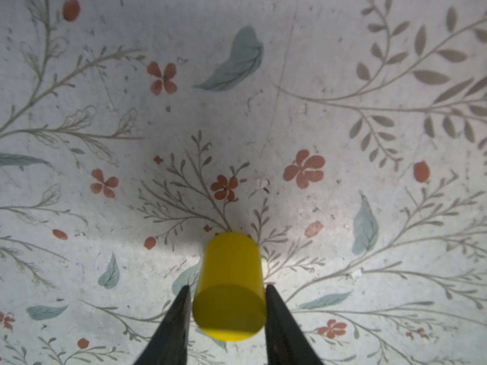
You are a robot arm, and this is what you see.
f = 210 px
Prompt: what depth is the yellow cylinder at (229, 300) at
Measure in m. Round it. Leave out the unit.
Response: 0.08

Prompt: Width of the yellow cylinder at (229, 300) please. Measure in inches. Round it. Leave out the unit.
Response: 1

